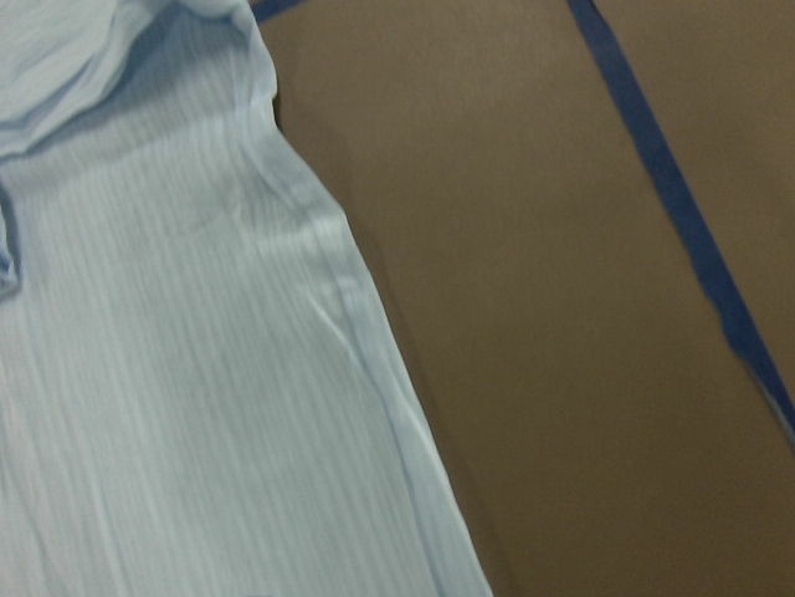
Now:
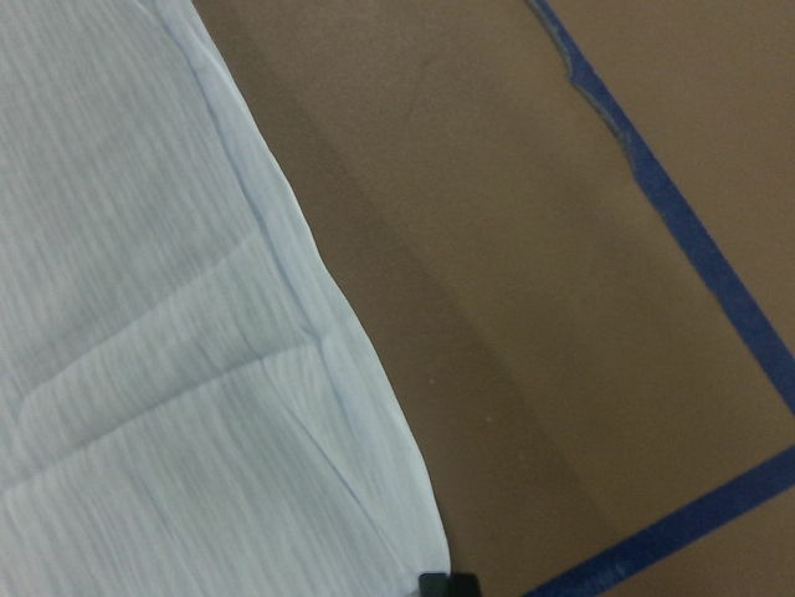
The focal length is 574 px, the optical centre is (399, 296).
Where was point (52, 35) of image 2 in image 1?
[231, 312]
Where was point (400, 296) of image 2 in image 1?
out of view
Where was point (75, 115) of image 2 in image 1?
[246, 409]
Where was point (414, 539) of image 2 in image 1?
out of view
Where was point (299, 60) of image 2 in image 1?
[491, 404]
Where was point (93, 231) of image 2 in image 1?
[253, 545]
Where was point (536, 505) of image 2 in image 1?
out of view
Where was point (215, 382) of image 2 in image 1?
out of view
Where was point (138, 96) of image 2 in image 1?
[314, 406]
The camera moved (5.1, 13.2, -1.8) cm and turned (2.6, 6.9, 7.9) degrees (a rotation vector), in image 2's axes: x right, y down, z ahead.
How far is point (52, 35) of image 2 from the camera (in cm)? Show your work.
In image 1: (231, 312)
Lens distortion: small
With the camera's turn undone = (231, 312) rotated by (-2.6, -6.9, -7.9) degrees = (158, 368)
Disparity in y = 368 - 35 = 333 px
Pixels from centre = 368 - 296 = 72 px
Depth = (focal length × move down - pixels from centre × move ahead) / disparity = (574 × 13.2 - 72 × (-1.8)) / 333 = (7576.8 - (-129.6)) / 333 = 7706.4 / 333 = 23.1 cm
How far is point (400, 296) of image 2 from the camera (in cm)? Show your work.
In image 1: out of view, so can't triangulate
Depth by eye ≈ 19.7 cm
